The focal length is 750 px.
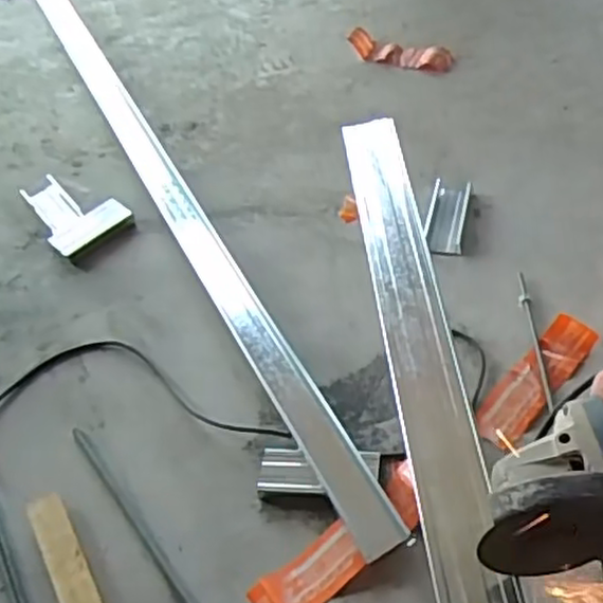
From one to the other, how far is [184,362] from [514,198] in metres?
0.481

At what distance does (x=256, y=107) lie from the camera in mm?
1179

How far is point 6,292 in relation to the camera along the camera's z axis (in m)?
0.980

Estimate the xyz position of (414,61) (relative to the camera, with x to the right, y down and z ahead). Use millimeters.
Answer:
(182, -384, 1201)

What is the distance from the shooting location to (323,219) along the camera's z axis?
3.269 feet

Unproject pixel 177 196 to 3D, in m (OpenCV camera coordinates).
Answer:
(-0.170, -0.145, 1.050)

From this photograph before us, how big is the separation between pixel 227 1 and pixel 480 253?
29.32 inches

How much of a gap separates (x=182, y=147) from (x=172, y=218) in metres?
0.148

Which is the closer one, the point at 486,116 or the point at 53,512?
the point at 53,512

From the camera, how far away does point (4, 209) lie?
1090 mm

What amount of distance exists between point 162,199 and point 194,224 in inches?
2.58

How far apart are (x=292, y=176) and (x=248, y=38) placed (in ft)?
1.225

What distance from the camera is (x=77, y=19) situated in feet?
4.457

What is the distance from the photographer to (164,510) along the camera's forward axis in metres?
0.770

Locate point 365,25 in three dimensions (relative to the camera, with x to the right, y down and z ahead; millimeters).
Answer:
(109, -462, 1263)

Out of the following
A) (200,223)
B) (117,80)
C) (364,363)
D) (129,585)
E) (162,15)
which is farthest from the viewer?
(162,15)

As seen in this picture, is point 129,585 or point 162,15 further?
point 162,15

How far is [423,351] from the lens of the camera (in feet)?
1.900

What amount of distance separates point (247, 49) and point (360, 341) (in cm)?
64.1

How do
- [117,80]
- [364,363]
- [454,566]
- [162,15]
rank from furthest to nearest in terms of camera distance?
[162,15] > [117,80] > [364,363] > [454,566]

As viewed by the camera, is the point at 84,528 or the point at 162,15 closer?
the point at 84,528

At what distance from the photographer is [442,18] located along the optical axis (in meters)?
1.267

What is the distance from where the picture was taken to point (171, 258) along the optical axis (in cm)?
99.8
